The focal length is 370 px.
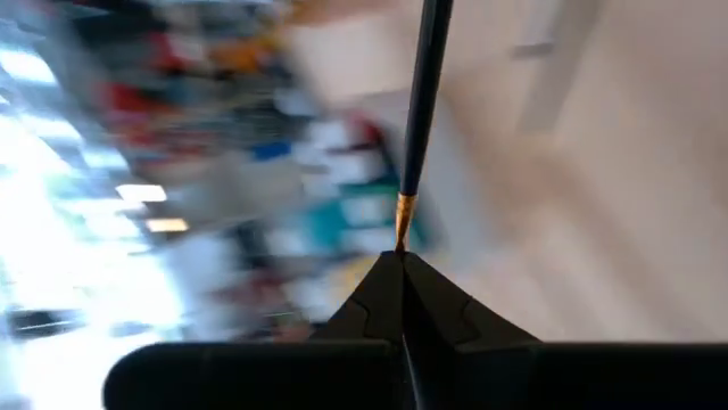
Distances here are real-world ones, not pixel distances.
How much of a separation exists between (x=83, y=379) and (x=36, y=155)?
63.48 inches

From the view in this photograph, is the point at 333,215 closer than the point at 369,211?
No

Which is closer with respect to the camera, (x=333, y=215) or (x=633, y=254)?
(x=633, y=254)

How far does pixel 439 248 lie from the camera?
0.331 meters

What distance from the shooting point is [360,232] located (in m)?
0.332

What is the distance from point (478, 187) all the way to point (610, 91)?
0.134 metres

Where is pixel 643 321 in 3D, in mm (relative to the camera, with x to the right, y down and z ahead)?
(178, 73, 235)

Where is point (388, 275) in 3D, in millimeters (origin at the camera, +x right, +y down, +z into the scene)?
(5, 16, 88)

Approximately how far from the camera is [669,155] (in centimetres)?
18.9

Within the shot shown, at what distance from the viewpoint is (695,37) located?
164mm

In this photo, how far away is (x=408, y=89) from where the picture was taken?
1.159 ft

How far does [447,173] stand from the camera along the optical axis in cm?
34.1

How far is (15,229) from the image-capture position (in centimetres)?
244.3

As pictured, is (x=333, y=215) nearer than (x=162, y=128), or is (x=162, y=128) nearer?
(x=333, y=215)

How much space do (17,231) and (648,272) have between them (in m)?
3.364

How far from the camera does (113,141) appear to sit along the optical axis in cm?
261.2

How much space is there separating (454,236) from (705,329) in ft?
0.584
